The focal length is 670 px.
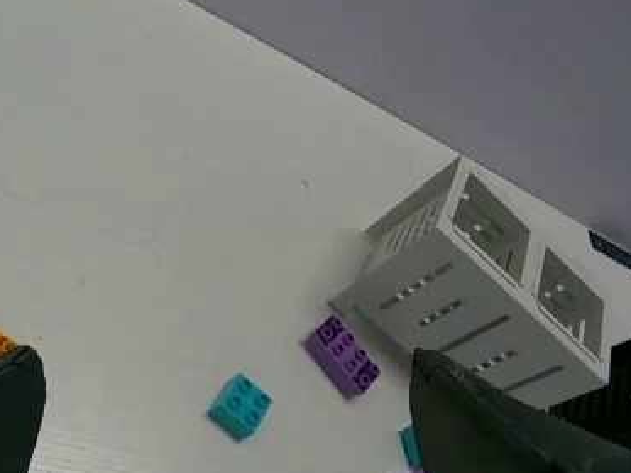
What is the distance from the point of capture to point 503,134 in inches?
32.51

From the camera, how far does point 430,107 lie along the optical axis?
790mm

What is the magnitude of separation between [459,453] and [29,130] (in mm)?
449

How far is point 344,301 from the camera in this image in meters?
0.568

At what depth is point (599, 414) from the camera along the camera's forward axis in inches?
22.97

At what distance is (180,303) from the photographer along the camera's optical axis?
48.2cm

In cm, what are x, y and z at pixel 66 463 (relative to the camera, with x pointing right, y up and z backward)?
(-14.8, -13.5, -37.4)

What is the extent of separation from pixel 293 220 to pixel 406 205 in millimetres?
103

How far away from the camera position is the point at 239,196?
22.66 inches

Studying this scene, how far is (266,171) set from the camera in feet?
2.015

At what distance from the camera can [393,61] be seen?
742 mm

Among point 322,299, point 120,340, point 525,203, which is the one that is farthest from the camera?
point 525,203

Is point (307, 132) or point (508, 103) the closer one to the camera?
point (307, 132)

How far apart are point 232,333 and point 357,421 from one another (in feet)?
0.414

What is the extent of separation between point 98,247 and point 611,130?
0.629m

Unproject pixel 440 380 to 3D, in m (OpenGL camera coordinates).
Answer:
(0.024, -0.028, -0.127)

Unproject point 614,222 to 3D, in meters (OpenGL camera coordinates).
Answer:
(0.408, 0.018, -0.957)

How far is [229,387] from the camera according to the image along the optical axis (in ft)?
1.484

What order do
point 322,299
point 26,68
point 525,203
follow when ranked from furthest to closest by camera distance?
1. point 525,203
2. point 322,299
3. point 26,68

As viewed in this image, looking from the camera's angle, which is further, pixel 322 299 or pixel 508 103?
pixel 508 103

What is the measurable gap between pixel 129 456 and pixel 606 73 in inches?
25.19

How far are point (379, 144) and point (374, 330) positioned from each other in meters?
0.243

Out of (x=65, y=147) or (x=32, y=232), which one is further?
(x=65, y=147)
